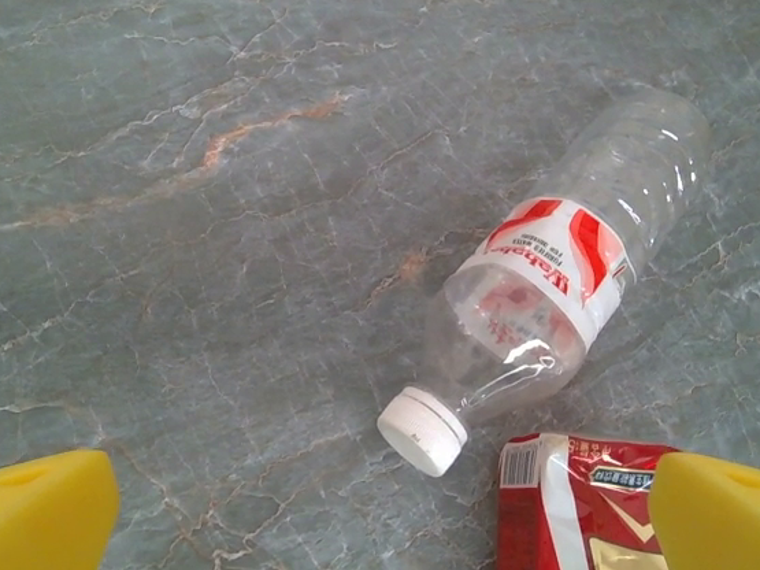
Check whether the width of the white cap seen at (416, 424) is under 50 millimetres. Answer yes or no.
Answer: yes
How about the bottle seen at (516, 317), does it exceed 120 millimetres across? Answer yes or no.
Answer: no
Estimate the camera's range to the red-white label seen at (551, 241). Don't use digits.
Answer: two hundred sixteen millimetres
